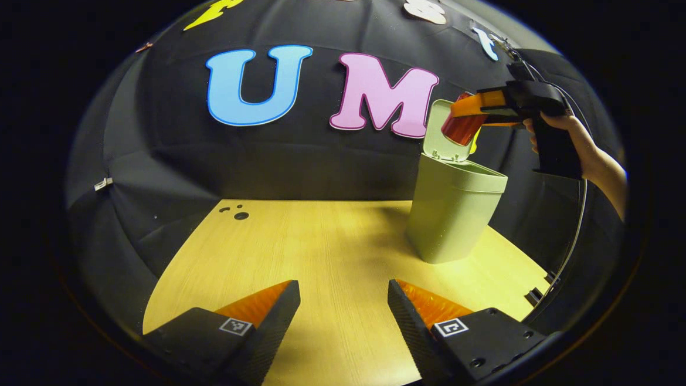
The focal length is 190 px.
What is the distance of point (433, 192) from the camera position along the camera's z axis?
423mm

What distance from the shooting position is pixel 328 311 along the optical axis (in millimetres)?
294

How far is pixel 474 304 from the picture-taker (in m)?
0.290

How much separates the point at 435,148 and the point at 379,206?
1.207ft

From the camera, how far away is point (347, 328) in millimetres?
256

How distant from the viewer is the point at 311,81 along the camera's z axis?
46.7cm

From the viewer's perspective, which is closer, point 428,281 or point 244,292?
point 244,292

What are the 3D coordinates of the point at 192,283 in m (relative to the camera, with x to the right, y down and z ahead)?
(-0.352, 0.232, 0.282)

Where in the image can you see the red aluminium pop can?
(462, 128)

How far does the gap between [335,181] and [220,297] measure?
560mm

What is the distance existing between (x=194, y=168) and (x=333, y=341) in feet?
2.418

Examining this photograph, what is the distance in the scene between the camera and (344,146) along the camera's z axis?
0.611 meters

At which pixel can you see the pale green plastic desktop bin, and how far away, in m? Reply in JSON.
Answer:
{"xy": [454, 210], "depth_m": 0.363}

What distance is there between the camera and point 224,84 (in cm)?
39.7

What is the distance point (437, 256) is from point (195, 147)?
85.8 centimetres

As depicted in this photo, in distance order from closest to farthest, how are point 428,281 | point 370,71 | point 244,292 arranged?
point 244,292
point 428,281
point 370,71

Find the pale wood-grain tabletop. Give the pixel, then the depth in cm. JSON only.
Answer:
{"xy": [328, 248], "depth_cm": 48.8}

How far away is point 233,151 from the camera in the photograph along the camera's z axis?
0.544 m

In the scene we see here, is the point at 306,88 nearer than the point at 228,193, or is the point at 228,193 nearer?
the point at 306,88

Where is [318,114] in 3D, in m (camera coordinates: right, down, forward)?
(-0.074, -0.276, 0.533)
